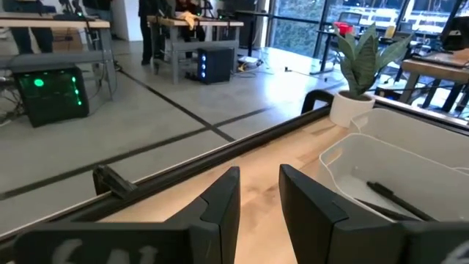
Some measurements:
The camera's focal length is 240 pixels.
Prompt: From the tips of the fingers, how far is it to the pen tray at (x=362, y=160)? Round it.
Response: I estimate 33 cm.

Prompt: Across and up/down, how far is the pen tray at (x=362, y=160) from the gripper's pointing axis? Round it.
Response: Shift 19 cm right and 11 cm down.

